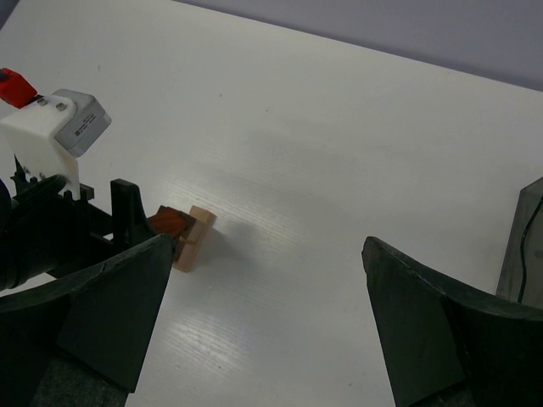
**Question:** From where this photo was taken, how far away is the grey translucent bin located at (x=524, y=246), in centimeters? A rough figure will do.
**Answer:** Around 38 centimeters.

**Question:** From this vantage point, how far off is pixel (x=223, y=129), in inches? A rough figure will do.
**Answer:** The camera is 20 inches from pixel (x=223, y=129).

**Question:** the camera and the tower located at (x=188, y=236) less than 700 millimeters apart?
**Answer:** yes

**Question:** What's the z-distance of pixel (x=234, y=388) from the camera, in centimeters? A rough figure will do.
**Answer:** 42 centimeters.

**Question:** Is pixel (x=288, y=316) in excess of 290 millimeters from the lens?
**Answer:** yes

